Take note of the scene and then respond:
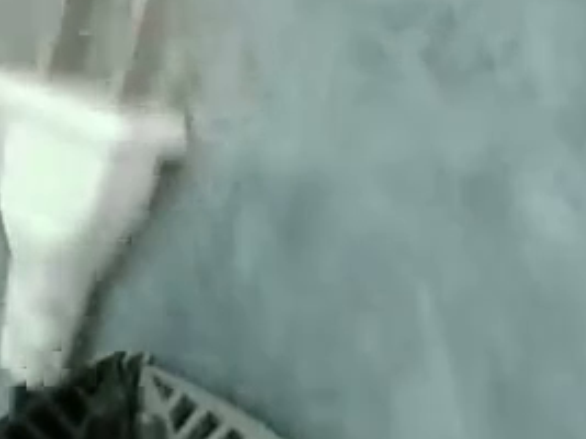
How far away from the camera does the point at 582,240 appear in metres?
0.10

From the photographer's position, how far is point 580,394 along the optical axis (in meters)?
0.10

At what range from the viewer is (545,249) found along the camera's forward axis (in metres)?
0.10

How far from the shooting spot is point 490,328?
0.11m

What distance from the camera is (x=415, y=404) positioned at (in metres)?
0.11

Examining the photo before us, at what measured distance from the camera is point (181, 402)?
0.379 ft

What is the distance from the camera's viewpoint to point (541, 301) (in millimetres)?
104

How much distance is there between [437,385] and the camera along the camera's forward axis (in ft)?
0.36

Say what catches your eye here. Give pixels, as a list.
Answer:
- white plug (75, 192)
